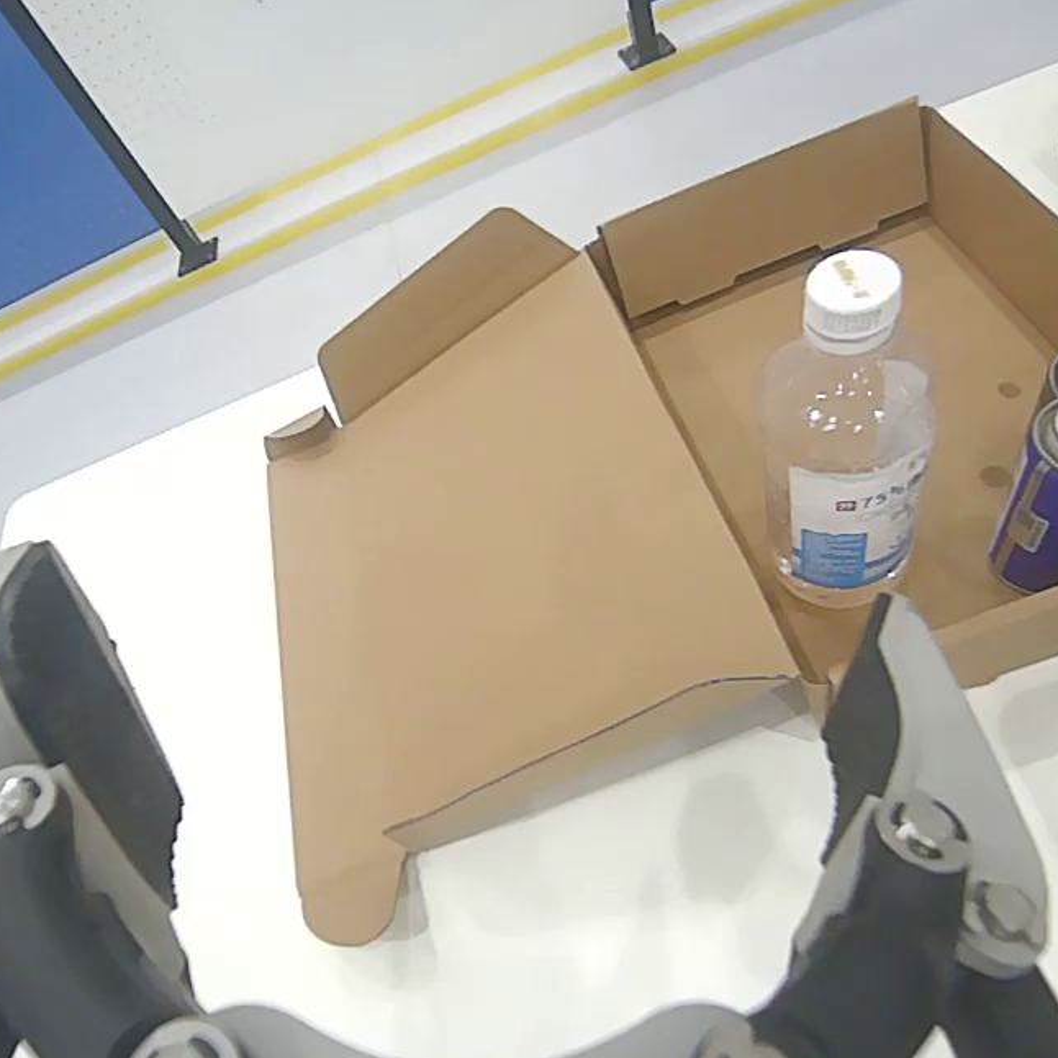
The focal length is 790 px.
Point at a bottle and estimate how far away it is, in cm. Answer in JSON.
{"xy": [847, 392], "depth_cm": 27.8}
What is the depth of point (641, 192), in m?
1.850
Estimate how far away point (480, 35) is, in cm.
214.9
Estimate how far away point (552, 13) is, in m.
2.136
